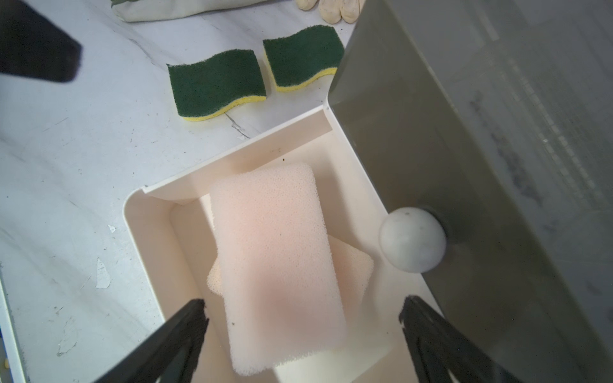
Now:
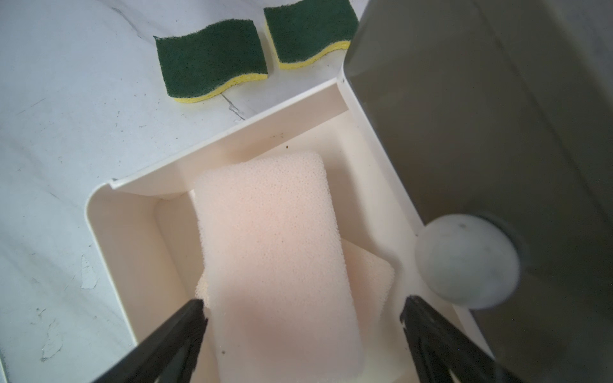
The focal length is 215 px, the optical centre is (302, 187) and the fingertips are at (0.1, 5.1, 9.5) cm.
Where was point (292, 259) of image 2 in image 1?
[288, 249]
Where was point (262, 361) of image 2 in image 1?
[265, 330]
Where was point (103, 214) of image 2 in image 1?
[136, 215]
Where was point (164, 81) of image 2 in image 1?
[175, 103]
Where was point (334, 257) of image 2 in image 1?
[321, 247]
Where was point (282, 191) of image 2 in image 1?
[280, 195]
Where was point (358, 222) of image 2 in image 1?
[344, 222]
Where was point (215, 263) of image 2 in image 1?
[226, 252]
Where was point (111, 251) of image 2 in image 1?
[142, 244]
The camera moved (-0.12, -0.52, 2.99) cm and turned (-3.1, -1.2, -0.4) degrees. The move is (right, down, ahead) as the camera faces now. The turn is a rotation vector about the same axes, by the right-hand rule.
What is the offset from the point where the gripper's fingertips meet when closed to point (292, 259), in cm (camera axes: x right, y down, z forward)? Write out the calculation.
In image 1: (288, 249)
Lens distortion: small
With the camera's turn undone = (288, 249) rotated by (3.1, 1.2, 0.4) degrees = (292, 236)
Disparity in y = 236 - 259 = -23 px
Pixels from centre = 236 - 187 = 49 px
Depth = (focal length · move down - pixels from centre · move ahead) / disparity = (215 · (-0.52) - 49 · 2.99) / (-23) = (-111.8 - 146.51) / (-23) = -258.31 / (-23) = 11.2 cm
Right of the camera ≈ -0.5 cm
Down from the camera ≈ 3.5 cm
From the fingertips = (right, down, depth) - fingertips = (-0.5, 3.5, 11.2) - (0.1, 5.1, 9.5) = (-0.6, -1.6, 1.7) cm
If I closed now, would that point be between the fingertips? no
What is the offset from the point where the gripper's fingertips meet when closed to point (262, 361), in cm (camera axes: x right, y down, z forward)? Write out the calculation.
In image 1: (265, 330)
Lens distortion: small
With the camera's turn undone = (265, 330) rotated by (3.1, 1.2, 0.4) degrees = (270, 313)
Disparity in y = 313 - 361 = -48 px
Pixels from centre = 313 - 187 = 126 px
Depth = (focal length · move down - pixels from centre · move ahead) / disparity = (215 · (-0.52) - 126 · 2.99) / (-48) = (-111.8 - 376.74) / (-48) = -488.54 / (-48) = 10.2 cm
Right of the camera ≈ -1.9 cm
Down from the camera ≈ 7.7 cm
From the fingertips = (right, down, depth) - fingertips = (-1.9, 7.7, 10.2) - (0.1, 5.1, 9.5) = (-2.0, 2.6, 0.7) cm
If I closed now, would that point be between the fingertips? no
